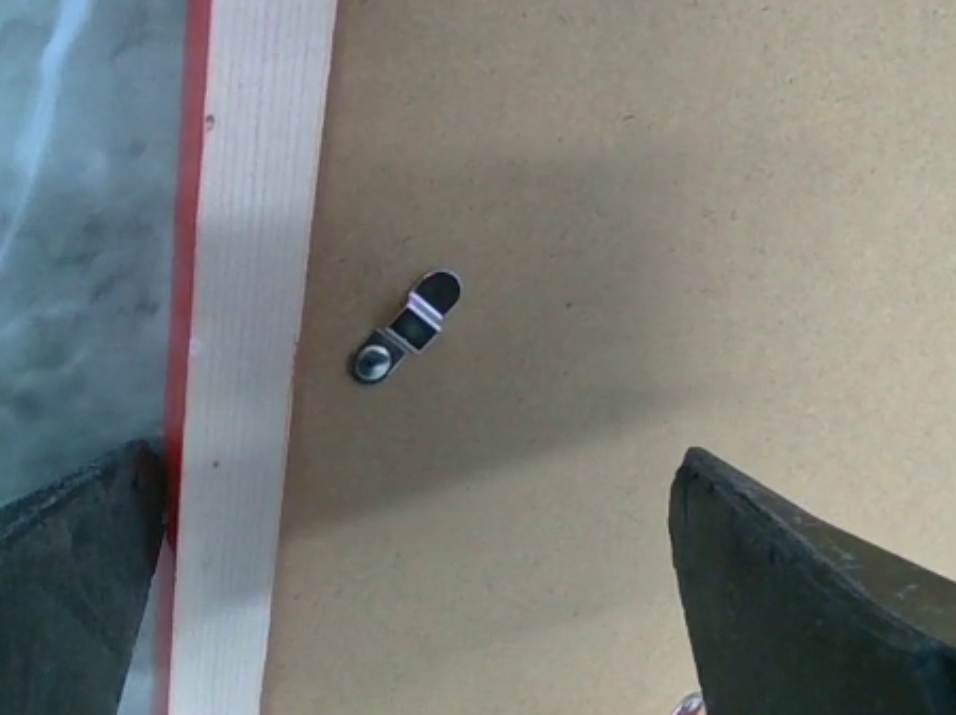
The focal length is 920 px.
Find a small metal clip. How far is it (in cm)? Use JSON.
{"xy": [401, 337], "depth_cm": 15.8}
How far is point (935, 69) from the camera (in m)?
0.174
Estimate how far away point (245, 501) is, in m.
0.155
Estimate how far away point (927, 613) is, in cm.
8.1
